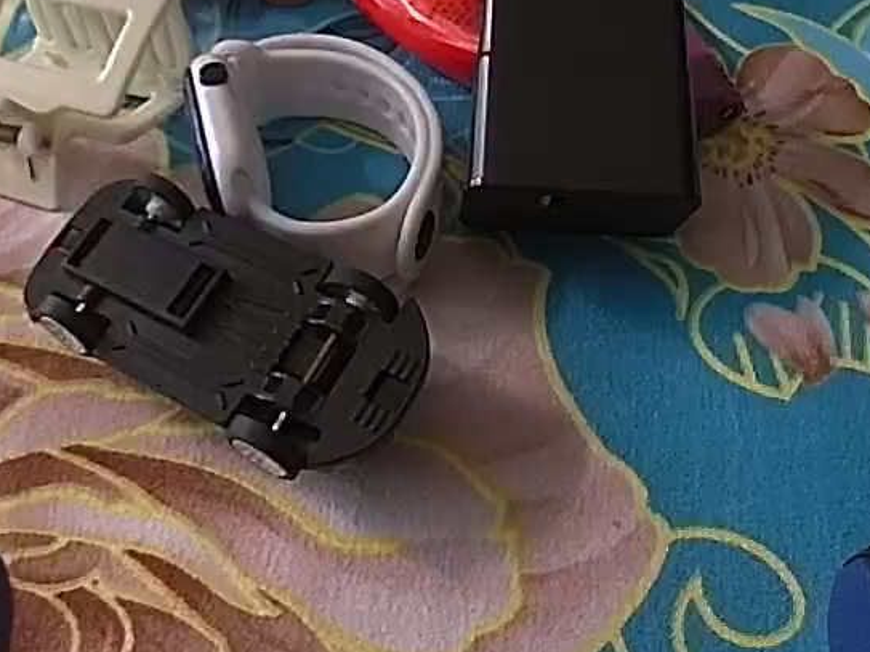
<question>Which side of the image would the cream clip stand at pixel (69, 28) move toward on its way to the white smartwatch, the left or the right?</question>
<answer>right</answer>
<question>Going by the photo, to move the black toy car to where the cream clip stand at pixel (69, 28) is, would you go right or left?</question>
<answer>left</answer>
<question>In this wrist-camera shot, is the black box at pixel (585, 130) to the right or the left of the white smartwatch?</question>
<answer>right</answer>
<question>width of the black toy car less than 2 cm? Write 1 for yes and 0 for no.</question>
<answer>0</answer>
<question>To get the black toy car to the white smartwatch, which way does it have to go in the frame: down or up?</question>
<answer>up</answer>
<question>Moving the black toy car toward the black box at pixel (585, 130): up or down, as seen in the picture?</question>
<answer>up</answer>
